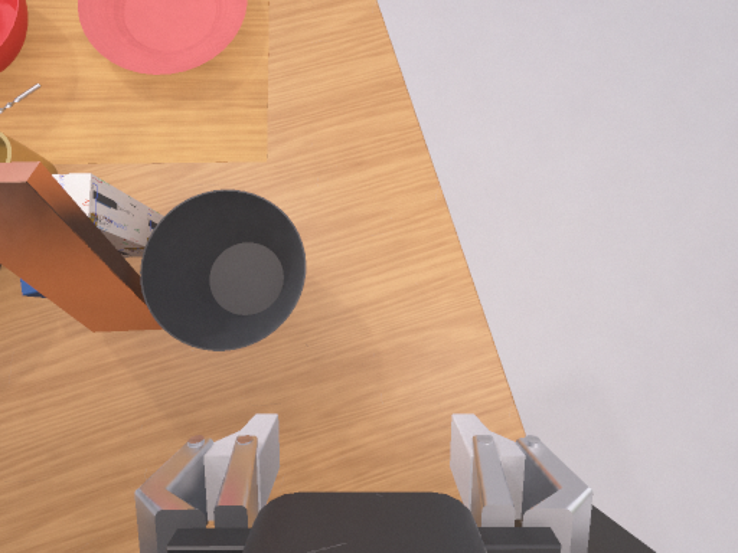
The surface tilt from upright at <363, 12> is 90°.
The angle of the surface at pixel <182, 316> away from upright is 24°.
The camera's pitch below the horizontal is 82°.
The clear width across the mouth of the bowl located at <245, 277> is 112mm.
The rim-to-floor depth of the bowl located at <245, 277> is 54mm.
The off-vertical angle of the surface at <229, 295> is 90°.
